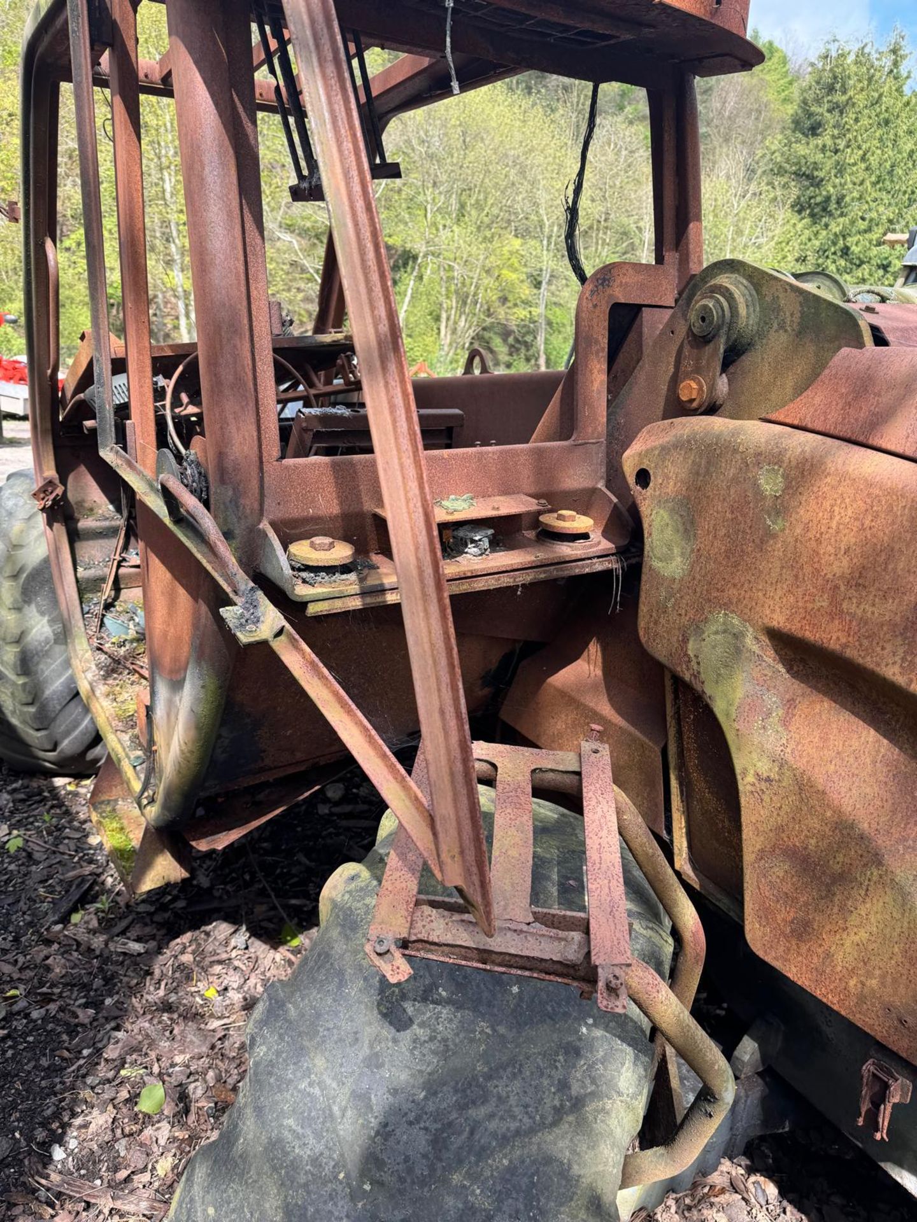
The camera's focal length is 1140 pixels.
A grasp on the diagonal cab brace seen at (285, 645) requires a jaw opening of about 0.05 m.
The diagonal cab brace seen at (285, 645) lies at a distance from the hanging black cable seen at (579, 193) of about 1.79 m.
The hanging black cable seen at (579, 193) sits 3.23 m from the camera.
